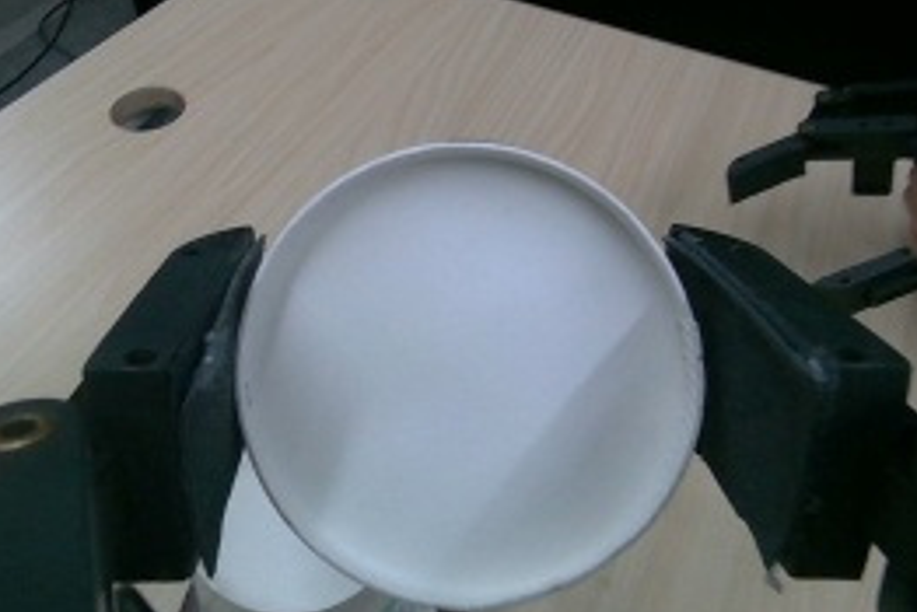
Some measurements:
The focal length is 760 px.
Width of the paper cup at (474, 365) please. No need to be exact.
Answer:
Roughly 5 cm
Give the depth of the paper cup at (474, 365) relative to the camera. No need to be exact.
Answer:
Roughly 9 cm
